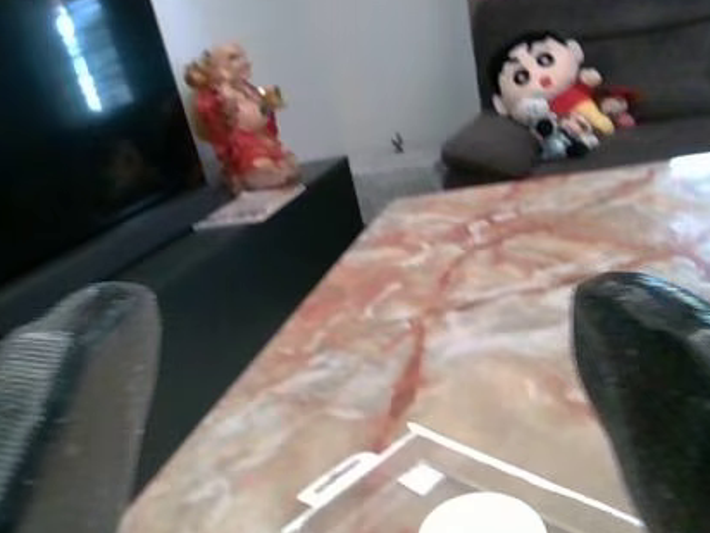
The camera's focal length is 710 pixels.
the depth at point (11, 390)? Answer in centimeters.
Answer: 6.5 cm
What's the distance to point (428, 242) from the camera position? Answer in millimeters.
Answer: 794 mm
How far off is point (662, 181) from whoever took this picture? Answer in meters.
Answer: 0.806 m
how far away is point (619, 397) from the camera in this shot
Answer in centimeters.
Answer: 9.2 cm
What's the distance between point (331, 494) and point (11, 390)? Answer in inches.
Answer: 14.0 in
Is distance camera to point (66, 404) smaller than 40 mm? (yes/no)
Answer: no
